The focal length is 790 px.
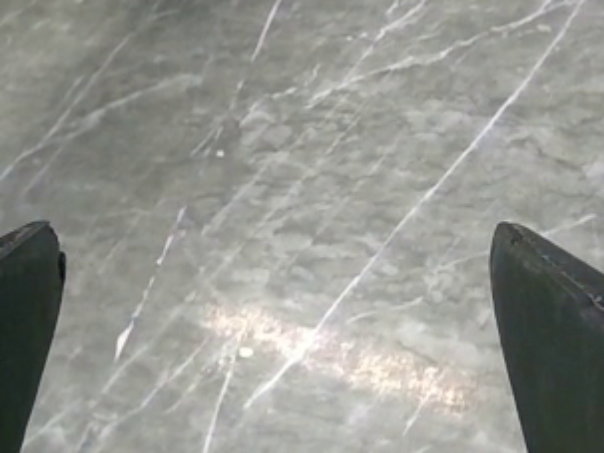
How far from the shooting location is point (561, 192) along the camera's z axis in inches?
17.72

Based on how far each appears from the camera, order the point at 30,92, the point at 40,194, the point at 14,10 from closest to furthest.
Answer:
the point at 40,194 < the point at 30,92 < the point at 14,10

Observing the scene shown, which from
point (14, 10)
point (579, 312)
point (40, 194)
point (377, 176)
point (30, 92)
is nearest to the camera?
point (579, 312)

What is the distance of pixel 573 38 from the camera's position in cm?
48.5

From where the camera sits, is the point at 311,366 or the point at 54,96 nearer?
the point at 311,366

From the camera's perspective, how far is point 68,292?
540 millimetres

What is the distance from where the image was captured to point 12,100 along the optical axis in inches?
25.05

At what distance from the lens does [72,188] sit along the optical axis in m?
0.575

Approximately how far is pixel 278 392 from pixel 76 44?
1.139 feet

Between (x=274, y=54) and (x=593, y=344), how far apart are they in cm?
48.8

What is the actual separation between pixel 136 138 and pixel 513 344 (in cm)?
47.4

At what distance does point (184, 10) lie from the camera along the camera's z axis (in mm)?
611

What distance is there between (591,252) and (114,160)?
33.3cm

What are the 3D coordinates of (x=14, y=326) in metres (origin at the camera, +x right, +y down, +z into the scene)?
(-0.046, 0.016, 0.127)

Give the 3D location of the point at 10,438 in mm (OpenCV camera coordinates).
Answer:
(-46, 33, 128)

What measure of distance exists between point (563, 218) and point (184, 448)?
254 millimetres

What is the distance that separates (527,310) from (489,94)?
0.385 m

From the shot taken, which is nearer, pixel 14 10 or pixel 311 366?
pixel 311 366

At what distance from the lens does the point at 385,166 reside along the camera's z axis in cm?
49.5

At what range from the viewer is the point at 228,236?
1.685ft

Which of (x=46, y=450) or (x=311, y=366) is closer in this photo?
(x=311, y=366)

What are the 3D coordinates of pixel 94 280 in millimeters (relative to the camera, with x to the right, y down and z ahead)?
(-141, 36, 537)

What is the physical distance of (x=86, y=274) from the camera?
0.540 metres
